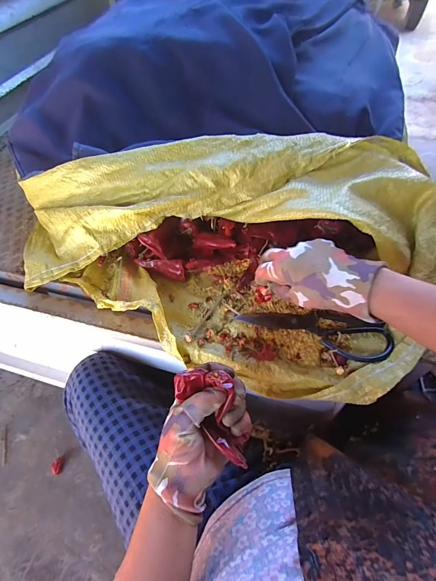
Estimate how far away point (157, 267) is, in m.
0.472
